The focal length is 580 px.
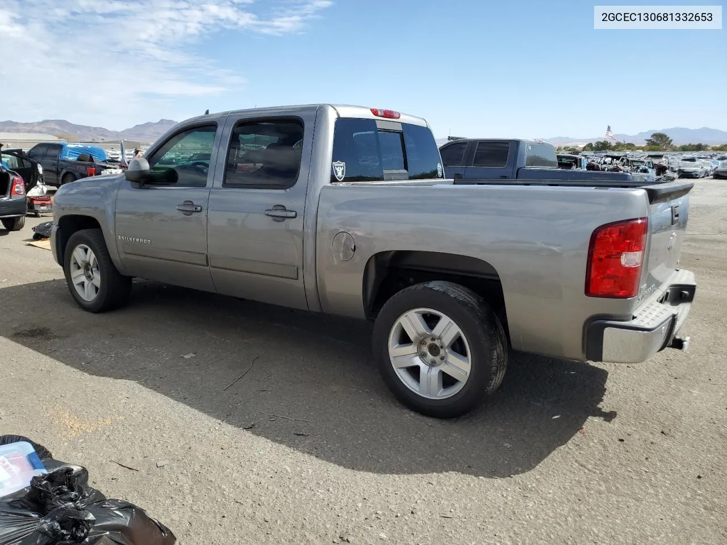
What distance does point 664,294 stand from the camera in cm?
357

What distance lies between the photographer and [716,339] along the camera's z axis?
5023 millimetres

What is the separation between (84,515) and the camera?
1933mm

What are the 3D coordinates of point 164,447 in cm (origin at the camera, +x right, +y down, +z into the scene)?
(-110, 97, 321)

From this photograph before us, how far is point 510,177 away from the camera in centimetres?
1048

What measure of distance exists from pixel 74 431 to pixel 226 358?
134cm

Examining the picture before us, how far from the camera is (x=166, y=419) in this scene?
139 inches

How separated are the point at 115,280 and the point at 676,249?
473cm

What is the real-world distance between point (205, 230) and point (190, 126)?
0.97 metres

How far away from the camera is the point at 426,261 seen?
3818 mm

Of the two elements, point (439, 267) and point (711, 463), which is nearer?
point (711, 463)

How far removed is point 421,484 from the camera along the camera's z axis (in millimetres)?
2904

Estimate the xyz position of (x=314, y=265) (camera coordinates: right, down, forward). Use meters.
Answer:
(-0.34, -0.05, 4.00)

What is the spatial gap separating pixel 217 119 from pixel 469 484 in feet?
11.1

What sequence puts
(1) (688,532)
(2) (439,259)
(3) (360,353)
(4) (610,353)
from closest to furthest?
(1) (688,532) → (4) (610,353) → (2) (439,259) → (3) (360,353)

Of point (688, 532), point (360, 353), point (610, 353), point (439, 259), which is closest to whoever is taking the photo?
point (688, 532)

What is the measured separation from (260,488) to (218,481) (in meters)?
0.23

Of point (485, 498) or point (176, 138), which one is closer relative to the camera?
point (485, 498)

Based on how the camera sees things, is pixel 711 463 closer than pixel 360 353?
Yes

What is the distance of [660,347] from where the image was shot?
3223 millimetres

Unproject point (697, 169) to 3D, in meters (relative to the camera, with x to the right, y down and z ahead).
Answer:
(22.69, -7.00, 39.28)

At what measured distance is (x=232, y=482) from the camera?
2.89 metres

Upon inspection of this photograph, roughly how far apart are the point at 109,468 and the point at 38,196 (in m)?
12.2
